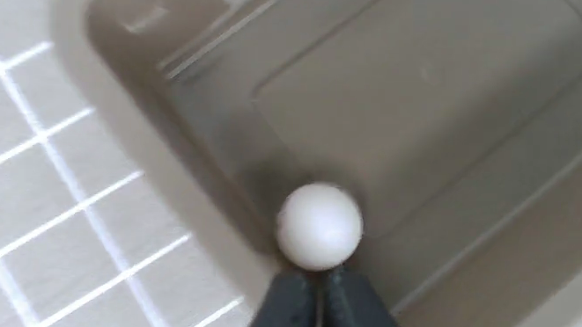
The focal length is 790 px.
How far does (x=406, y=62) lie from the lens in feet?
1.37

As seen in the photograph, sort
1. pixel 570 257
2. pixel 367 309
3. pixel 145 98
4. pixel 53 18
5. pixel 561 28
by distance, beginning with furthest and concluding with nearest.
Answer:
pixel 561 28 > pixel 145 98 > pixel 570 257 > pixel 53 18 > pixel 367 309

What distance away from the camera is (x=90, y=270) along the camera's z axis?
38.8 centimetres

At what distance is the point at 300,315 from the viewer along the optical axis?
10.0 cm

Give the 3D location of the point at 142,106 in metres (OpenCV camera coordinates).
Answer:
(-0.060, -0.023, 0.321)

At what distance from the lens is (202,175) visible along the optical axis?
339mm

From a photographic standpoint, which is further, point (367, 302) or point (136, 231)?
point (136, 231)

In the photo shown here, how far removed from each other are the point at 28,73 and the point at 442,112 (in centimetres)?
21.3

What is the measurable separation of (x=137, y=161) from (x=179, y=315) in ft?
0.39

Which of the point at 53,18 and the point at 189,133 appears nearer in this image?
the point at 53,18

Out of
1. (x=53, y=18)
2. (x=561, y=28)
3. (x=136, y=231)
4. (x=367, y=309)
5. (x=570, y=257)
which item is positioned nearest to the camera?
(x=367, y=309)

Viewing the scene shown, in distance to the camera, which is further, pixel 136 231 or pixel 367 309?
pixel 136 231

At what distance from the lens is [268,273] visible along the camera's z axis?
11.53 inches

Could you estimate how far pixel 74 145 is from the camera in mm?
399

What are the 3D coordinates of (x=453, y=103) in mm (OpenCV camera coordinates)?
(86, -32, 417)

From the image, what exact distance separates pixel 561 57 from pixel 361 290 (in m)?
0.35

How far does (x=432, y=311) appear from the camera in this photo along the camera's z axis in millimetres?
377

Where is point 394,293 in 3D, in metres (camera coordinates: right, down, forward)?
(0.051, 0.064, 0.396)

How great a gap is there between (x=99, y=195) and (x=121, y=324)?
0.06m

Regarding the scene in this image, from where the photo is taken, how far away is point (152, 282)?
389 millimetres

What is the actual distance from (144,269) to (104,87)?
11.7 centimetres

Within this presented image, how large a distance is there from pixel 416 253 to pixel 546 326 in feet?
0.33

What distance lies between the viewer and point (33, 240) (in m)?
0.39
